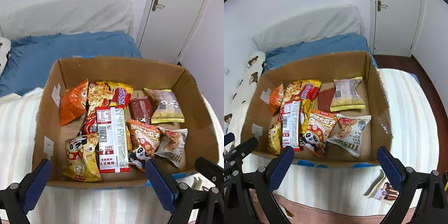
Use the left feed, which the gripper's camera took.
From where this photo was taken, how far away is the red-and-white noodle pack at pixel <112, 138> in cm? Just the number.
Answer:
23.6
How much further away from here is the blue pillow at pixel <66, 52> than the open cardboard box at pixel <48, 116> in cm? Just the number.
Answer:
76.5
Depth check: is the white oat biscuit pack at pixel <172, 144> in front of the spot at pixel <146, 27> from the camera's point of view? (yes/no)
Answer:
Yes
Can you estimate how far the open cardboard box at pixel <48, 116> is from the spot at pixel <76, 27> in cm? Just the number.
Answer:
139.3
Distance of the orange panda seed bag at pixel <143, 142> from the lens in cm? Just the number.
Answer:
25.4
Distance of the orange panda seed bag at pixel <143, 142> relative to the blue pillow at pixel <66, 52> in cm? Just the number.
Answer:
104.1
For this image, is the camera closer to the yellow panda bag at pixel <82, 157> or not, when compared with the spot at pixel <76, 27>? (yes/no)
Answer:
Yes
